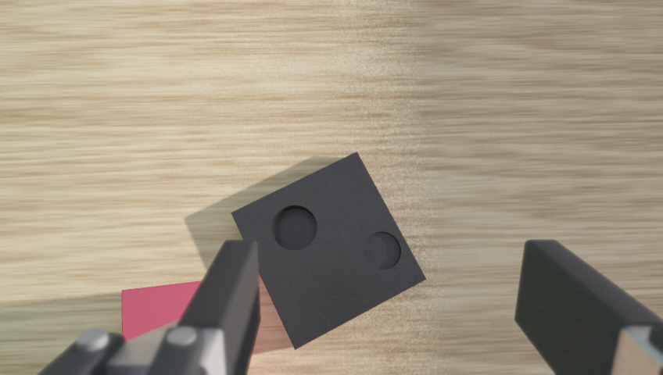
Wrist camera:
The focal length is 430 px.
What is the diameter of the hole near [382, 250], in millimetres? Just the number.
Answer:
28
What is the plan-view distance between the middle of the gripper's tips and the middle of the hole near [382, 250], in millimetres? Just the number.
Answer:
34
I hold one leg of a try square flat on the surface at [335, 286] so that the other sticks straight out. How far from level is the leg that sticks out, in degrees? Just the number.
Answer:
90
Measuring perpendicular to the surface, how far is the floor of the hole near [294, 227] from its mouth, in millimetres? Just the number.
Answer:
15
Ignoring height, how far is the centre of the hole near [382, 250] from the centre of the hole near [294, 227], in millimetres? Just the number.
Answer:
67
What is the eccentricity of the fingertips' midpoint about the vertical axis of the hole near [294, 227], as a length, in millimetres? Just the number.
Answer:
56
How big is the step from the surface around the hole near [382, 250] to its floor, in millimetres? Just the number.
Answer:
5
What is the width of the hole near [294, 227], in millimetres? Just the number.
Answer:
34
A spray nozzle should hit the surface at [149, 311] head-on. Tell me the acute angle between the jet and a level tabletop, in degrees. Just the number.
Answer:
90
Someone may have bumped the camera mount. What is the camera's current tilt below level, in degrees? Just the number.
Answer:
77
